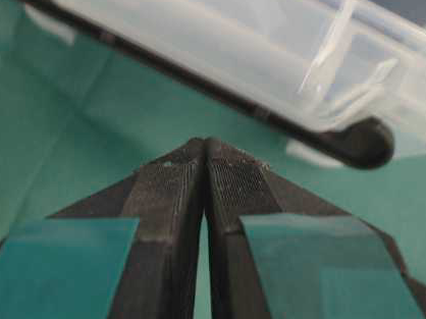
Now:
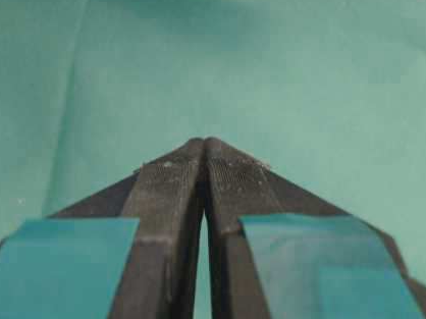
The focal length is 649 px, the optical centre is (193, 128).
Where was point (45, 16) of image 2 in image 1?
[10, 152]
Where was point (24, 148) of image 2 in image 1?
out of view
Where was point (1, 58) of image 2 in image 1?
out of view
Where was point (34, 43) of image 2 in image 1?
out of view
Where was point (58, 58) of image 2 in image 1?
[13, 193]
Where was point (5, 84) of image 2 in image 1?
out of view
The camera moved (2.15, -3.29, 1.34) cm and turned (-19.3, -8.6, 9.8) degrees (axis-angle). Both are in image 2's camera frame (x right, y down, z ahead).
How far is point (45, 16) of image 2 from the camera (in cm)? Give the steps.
Match in image 1: (10, 152)
Lens distortion: small
Without the rotation = (10, 152) rotated by (19.3, 8.6, -9.8) degrees = (95, -46)
Shift in y = -46 − 16 = -62 px
Pixels from centre = -46 − 128 = -174 px
Depth = (focal length × move down − pixels from centre × move ahead) / shift = (649 × (-3.29) − (-174) × 1.34) / (-62) = (-2135.21 − (-233.16)) / (-62) = -1902.05 / (-62) = 30.7 cm
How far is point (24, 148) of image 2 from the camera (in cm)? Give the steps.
Match in image 1: out of view, so can't triangulate
Estimated depth ≈ 32.0 cm
